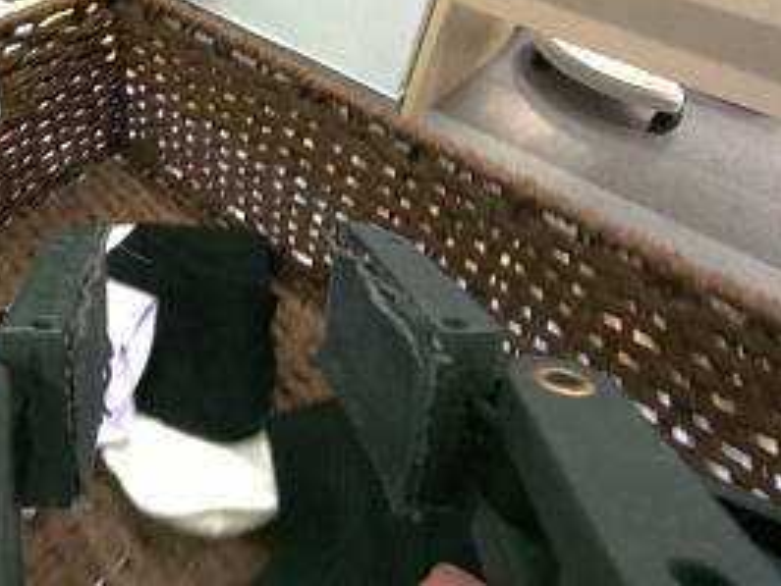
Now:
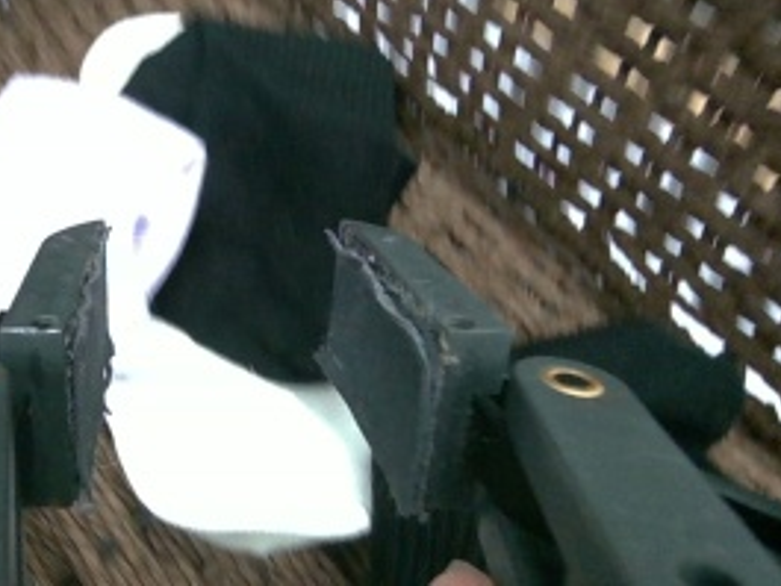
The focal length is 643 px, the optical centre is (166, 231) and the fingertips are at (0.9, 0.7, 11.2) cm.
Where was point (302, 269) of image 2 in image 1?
[220, 364]
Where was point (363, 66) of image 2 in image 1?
[247, 242]
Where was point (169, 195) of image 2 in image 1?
[138, 328]
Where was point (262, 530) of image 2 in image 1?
[217, 509]
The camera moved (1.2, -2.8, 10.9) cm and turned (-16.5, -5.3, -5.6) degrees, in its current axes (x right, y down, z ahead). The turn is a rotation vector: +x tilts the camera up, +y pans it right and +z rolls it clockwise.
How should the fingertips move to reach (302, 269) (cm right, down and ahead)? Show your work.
Same point in image 1: (220, 364)
Lens distortion: small
With the camera's turn undone = (220, 364) rotated by (16.5, 5.3, 5.6) degrees = (275, 185)
Parallax in y = 185 - 269 = -84 px
Pixels from centre = 185 - 231 = -46 px
Depth = (focal length * move down - pixels from centre * move ahead) / parallax = (643 * (-2.8) - (-46) * 10.9) / (-84) = (-1800.4 - (-501.4)) / (-84) = -1299 / (-84) = 15.5 cm
Right of the camera = (x - centre x) * depth / focal length = (302 - 166) * 15.5 / 643 = 3.3 cm
Down from the camera = (y - centre y) * depth / focal length = (269 - 231) * 15.5 / 643 = 0.9 cm
Offset = (right, down, depth) - fingertips = (3.3, 0.9, 15.5) - (0.9, 0.7, 11.2) = (2.4, 0.2, 4.3) cm
Would closing now pinch that exact spot? no
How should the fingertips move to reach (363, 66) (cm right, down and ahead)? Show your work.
Same point in image 1: (247, 242)
Lens distortion: small
With the camera's turn undone = (247, 242) rotated by (16.5, 5.3, 5.6) degrees = (321, 63)
Parallax in x = 321 - 363 = -42 px
Pixels from centre = 321 - 166 = 155 px
Depth = (focal length * move right - pixels from centre * move ahead) / parallax = (643 * 1.2 - 155 * 10.9) / (-42) = (771.6 - 1689.5) / (-42) = -917.9 / (-42) = 21.9 cm
Right of the camera = (x - centre x) * depth / focal length = (363 - 166) * 21.9 / 643 = 6.7 cm
Down from the camera = (y - centre y) * depth / focal length = (66 - 231) * 21.9 / 643 = -5.6 cm
Offset = (right, down, depth) - fingertips = (6.7, -5.6, 21.9) - (0.9, 0.7, 11.2) = (5.8, -6.3, 10.7) cm
Would closing now pinch that exact spot? no
